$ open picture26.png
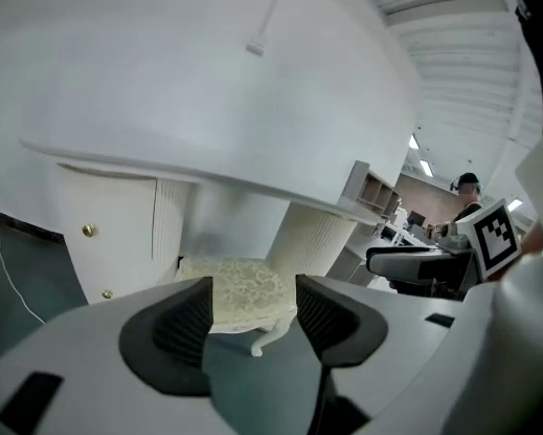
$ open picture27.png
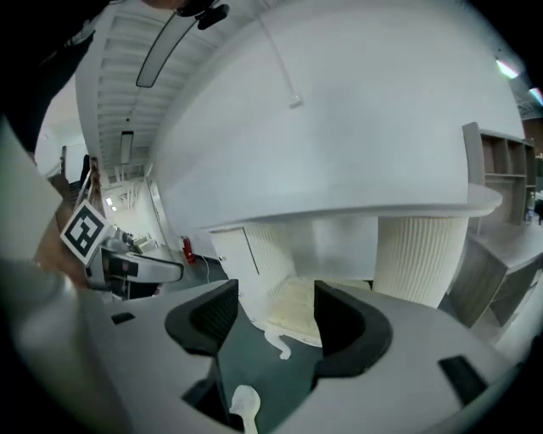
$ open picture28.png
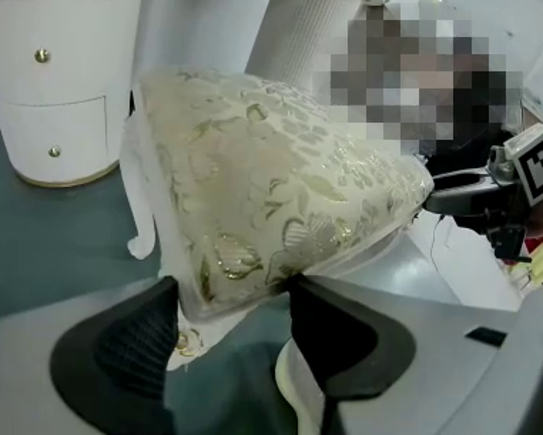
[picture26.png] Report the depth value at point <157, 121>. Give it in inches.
About 20.3 inches from the camera.

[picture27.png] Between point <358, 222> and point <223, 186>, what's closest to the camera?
Should be point <358, 222>.

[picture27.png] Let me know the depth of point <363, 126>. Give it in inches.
Roughly 20.0 inches from the viewpoint.

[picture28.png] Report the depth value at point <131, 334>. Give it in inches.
2.9 inches from the camera.

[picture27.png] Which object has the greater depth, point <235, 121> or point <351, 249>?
Looks like point <235, 121>.

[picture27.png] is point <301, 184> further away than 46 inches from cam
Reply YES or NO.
NO

